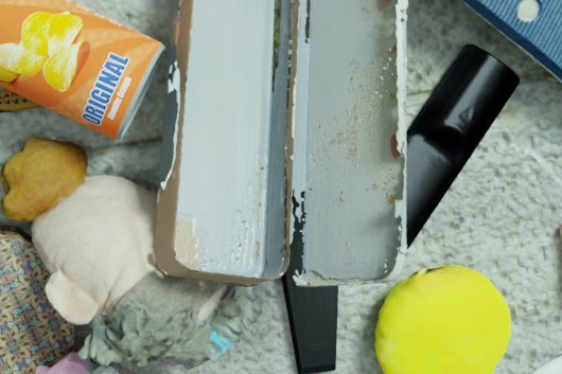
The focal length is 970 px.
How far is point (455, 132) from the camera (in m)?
0.635
